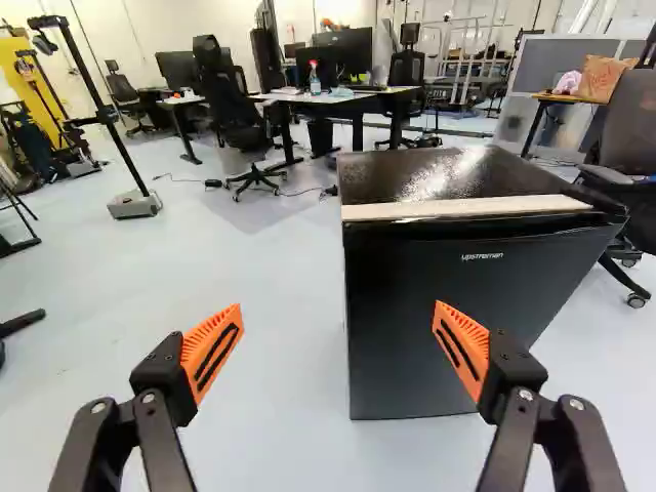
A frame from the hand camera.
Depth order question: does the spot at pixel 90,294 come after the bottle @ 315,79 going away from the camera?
No

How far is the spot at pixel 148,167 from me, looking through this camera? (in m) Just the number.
3.42

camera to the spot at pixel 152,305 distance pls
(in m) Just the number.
1.35

